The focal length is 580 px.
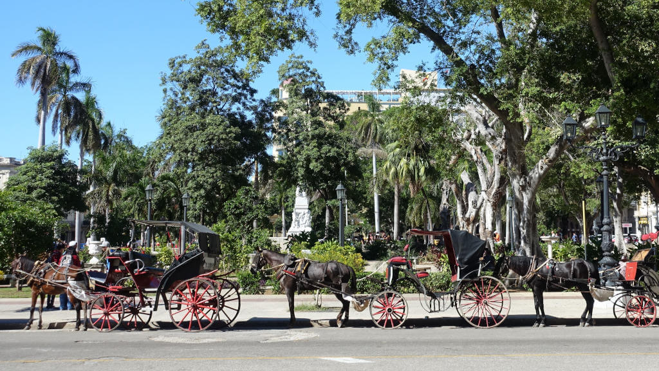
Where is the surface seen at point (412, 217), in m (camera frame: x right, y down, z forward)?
(7.84, 3.00, 54.44)

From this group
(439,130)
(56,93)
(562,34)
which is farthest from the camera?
(56,93)

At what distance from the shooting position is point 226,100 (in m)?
41.2

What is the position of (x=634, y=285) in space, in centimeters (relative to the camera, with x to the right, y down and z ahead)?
(764, 250, 1448)

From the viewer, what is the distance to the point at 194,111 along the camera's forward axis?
4038cm

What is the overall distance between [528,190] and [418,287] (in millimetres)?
11579

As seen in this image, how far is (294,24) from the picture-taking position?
2064 centimetres

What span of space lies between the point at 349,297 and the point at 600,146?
10.2 m

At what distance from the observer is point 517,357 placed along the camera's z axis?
354 inches

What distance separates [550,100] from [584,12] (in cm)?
418

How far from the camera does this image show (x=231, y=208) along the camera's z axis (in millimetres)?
30703

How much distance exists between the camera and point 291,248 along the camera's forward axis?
22.6m

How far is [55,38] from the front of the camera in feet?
161

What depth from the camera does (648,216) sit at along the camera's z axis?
79750 mm

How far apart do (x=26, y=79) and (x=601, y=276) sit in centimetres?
4777

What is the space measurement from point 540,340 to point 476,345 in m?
1.47

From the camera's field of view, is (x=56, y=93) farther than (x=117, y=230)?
Yes

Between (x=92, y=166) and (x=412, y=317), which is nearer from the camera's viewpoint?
(x=412, y=317)

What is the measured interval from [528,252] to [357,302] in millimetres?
12769

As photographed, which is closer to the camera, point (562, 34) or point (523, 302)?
point (523, 302)

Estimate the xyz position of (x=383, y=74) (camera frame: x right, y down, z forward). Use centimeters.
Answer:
(193, -399, 2080)

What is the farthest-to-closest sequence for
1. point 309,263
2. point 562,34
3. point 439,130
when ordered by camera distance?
point 439,130, point 562,34, point 309,263

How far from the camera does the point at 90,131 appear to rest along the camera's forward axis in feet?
173
